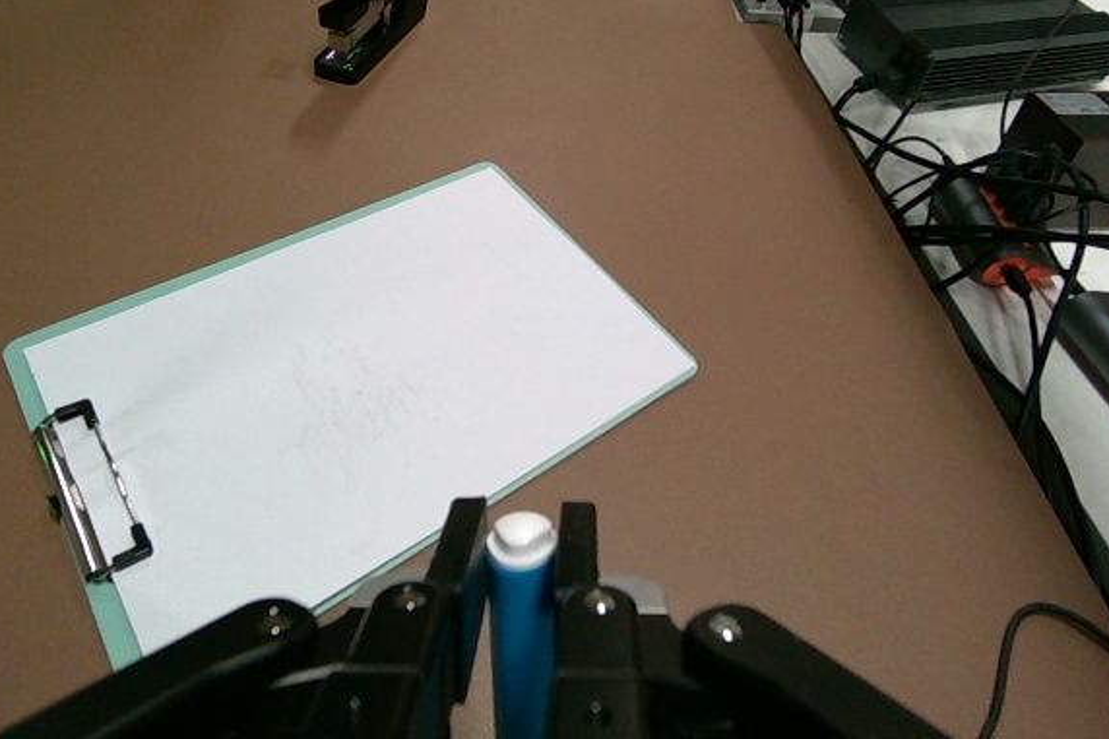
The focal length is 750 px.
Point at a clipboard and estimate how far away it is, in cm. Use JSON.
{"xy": [297, 398], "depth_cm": 38.9}
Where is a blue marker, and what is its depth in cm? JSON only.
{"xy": [522, 540], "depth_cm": 13.8}
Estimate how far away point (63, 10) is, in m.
0.619
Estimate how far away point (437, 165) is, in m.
0.535
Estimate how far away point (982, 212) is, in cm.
52.8
